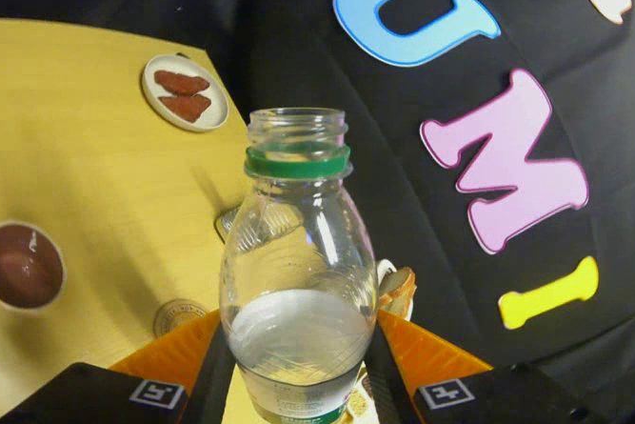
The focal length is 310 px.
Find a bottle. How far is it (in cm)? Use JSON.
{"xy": [298, 270], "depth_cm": 9.5}
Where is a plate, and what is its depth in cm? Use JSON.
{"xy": [167, 62], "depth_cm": 59.7}
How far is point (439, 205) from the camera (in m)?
0.619
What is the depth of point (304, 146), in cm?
8.9
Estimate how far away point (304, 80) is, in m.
0.681
